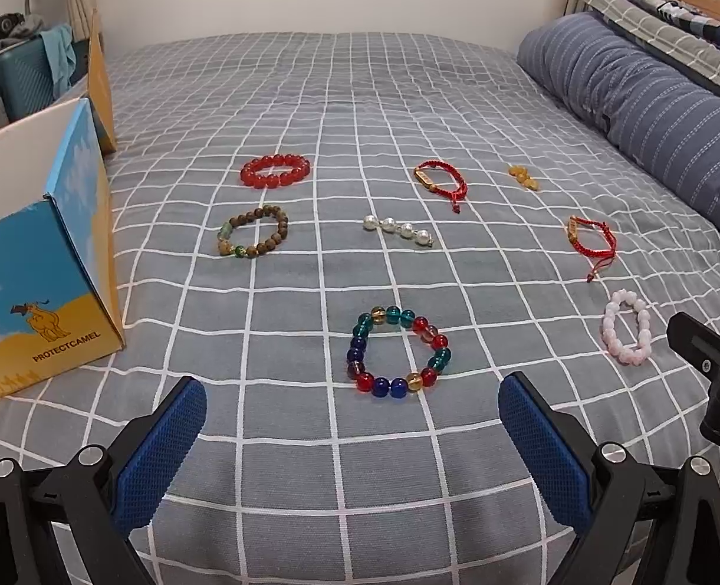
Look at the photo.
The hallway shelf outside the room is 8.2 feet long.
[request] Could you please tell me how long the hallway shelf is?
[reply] 8.2 feet
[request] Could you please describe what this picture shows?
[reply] Several bracelets and small beaded items are spread out on a grey checked bedcover, with a colourful cardboard box on the left and dark gripper fingers with blue pads in front.
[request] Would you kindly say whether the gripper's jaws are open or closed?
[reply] They are open.
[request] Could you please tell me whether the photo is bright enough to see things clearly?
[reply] Yes, the scene is evenly lit and the main items are easy to see.
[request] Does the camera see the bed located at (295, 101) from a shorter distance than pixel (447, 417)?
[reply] No.
